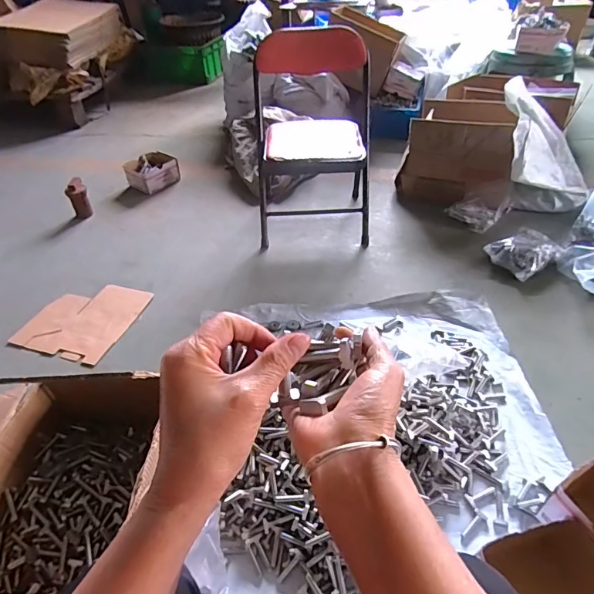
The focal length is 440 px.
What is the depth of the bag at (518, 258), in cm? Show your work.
Endpoints: (483, 249), (562, 249)
True span ≈ 21.3 cm
Span in the image = 562 − 483 = 79 px
Distance = focal length × true span / span in the image = 440 × 21.3 / 79 = 118.6 cm
